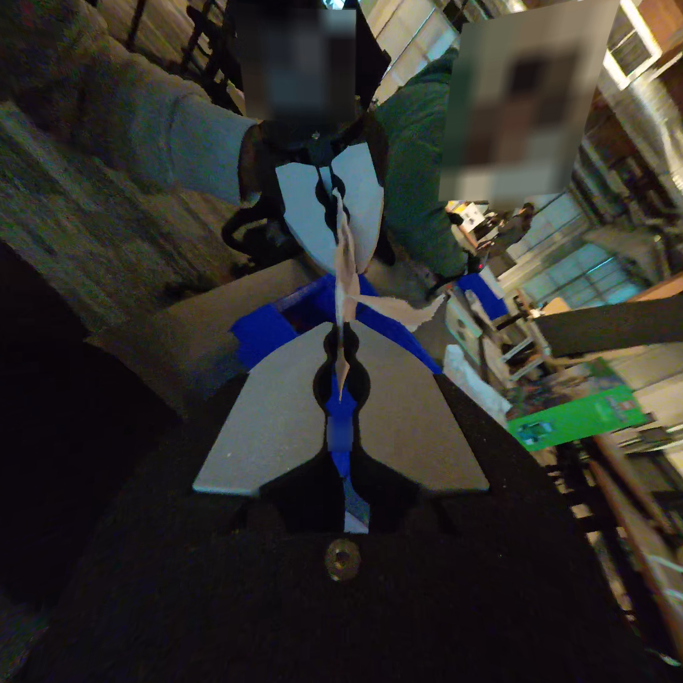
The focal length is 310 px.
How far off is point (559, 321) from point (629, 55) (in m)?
3.860

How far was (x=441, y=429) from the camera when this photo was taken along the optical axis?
7.6 cm

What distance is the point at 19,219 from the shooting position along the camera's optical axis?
3.124ft

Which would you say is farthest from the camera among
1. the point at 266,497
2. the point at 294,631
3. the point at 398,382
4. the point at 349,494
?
the point at 349,494

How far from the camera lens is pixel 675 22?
316.6cm

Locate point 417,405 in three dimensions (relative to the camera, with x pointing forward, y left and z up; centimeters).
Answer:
(8.2, -2.1, -1.7)

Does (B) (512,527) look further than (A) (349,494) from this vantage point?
No

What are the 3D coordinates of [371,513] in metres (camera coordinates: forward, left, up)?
(0.361, -0.038, -0.205)

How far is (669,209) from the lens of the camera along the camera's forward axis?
14.985 ft

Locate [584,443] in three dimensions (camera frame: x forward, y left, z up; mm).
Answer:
(1935, -1570, -662)

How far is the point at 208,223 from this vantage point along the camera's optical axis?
158.1 centimetres

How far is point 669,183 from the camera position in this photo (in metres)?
3.430

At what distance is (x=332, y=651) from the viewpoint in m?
0.040

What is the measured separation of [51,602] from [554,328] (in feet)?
4.126

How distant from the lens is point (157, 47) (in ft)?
7.612

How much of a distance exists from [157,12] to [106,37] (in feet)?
12.156

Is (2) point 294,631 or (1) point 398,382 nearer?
(2) point 294,631

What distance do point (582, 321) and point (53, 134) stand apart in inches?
51.27

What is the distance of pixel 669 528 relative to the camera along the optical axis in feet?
5.914

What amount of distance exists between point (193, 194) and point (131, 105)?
1549mm

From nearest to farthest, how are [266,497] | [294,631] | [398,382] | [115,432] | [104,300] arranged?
[294,631], [266,497], [398,382], [115,432], [104,300]

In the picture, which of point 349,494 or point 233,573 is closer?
point 233,573

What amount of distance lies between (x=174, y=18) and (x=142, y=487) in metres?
4.360
